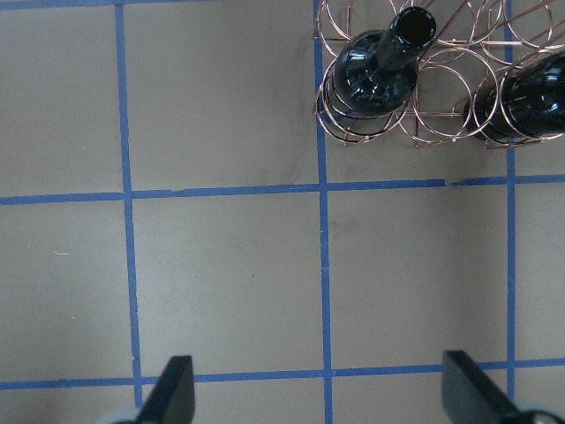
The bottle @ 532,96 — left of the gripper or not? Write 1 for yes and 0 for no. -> 0
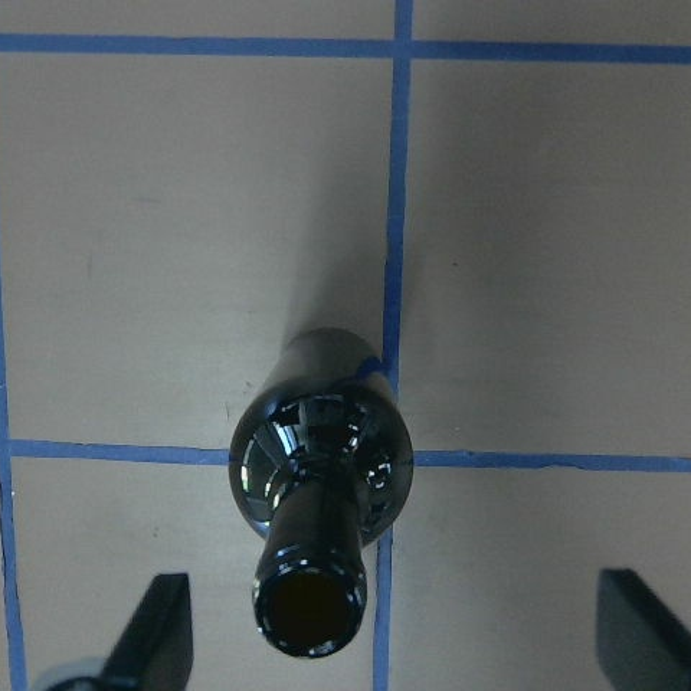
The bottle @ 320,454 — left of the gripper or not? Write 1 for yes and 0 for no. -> 1
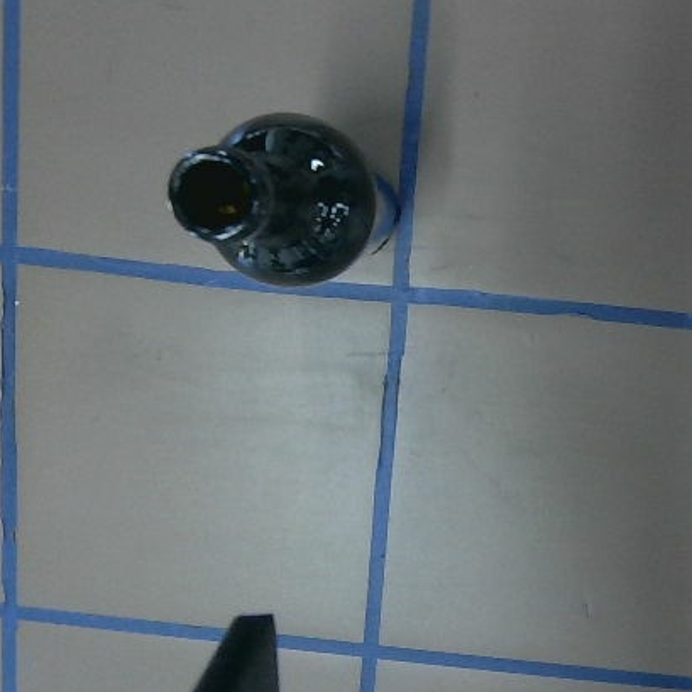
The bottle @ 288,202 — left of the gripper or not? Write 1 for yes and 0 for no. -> 1
